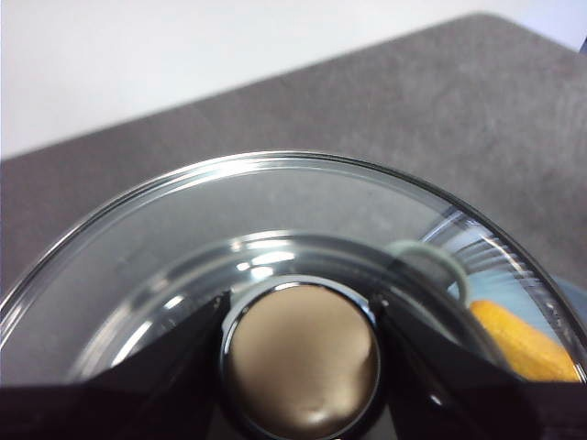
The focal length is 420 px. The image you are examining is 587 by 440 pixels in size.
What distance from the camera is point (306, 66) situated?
71.6 centimetres

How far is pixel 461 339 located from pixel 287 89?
57.2cm

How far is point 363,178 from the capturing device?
188 mm

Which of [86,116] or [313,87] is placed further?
[313,87]

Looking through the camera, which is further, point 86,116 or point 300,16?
point 300,16

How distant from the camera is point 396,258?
176 mm

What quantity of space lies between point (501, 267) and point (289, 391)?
116 millimetres

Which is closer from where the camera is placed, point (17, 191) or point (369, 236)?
point (369, 236)

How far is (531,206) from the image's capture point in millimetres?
513

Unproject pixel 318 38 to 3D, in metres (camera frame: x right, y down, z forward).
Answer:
(0.031, -0.306, 0.702)

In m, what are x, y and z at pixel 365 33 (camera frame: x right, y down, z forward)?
(0.118, -0.339, 0.756)

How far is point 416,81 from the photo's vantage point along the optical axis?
0.70 meters

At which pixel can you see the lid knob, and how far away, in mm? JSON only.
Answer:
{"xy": [304, 362], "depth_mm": 96}

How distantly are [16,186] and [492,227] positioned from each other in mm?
536

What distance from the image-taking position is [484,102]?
0.66 meters

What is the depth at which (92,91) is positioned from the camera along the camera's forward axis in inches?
21.26

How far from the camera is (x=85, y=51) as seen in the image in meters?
0.50

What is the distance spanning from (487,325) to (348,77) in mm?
599
